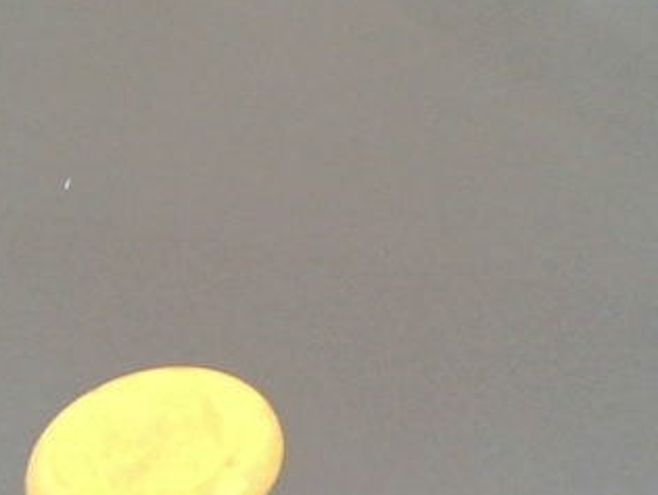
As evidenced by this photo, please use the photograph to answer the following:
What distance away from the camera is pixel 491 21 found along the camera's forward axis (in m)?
0.39

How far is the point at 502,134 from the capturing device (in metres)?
0.33

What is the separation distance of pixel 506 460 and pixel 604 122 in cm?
16.7

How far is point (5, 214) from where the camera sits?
0.947 feet

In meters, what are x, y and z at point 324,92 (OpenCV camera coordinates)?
(-0.002, -0.063, 0.347)

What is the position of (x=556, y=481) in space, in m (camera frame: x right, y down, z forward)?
(0.065, 0.067, 0.229)

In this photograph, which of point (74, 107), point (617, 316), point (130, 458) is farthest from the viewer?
point (74, 107)

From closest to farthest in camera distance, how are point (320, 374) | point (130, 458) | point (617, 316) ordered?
point (130, 458) → point (320, 374) → point (617, 316)

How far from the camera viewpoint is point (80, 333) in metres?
0.25

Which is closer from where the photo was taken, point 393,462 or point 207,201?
point 393,462

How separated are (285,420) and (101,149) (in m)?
0.14

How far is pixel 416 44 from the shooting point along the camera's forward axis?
0.37m

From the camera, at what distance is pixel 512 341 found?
26.3 cm

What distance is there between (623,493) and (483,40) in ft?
0.72

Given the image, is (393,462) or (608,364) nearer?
(393,462)

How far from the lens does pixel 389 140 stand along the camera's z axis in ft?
1.08

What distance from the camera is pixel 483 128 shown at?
33.7 cm

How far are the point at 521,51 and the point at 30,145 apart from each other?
0.21m

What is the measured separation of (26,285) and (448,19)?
9.02 inches

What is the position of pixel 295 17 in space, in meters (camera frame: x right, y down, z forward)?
(-0.016, -0.103, 0.384)

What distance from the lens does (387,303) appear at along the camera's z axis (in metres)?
0.27

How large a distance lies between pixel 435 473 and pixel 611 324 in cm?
8.4

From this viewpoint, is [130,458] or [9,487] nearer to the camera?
[130,458]
